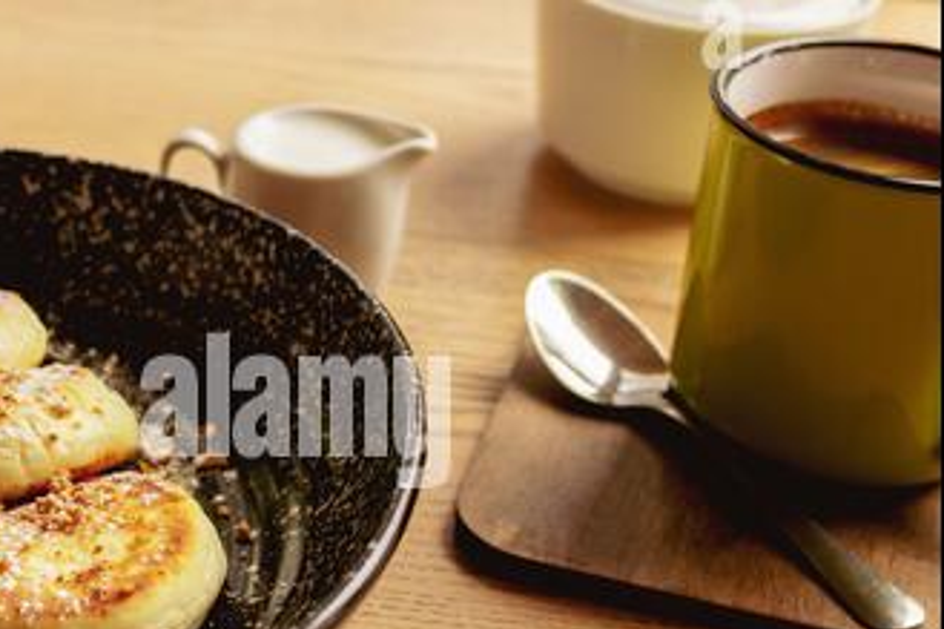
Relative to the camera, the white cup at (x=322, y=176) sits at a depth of 0.603m.
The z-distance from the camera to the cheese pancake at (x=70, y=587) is 0.452m.
